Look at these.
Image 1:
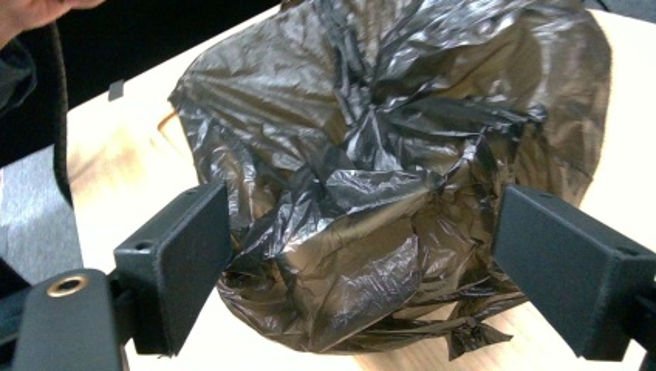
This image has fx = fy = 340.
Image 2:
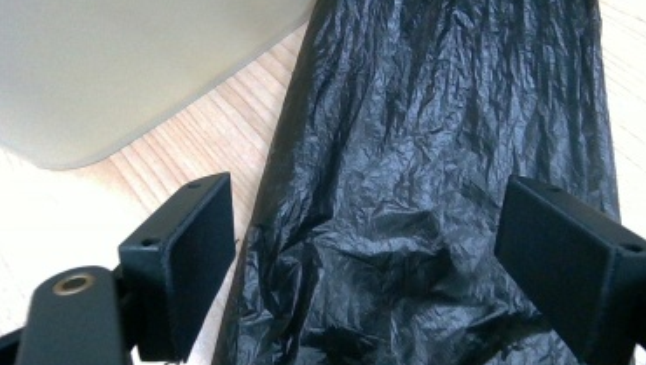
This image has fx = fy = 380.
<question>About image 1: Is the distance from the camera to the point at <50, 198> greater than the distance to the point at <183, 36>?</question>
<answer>yes</answer>
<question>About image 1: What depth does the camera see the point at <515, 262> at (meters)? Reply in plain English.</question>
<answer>The depth is 0.088m.</answer>
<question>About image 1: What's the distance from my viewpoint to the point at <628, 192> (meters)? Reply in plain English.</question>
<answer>I'd estimate 0.245m.</answer>
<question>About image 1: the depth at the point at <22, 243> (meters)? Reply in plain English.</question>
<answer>It's 1.164m away.</answer>
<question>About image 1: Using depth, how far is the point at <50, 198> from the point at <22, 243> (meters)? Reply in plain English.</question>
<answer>approx 0.196m</answer>
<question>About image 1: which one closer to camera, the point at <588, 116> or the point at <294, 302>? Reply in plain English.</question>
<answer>The nearer one is the point at <294, 302>.</answer>
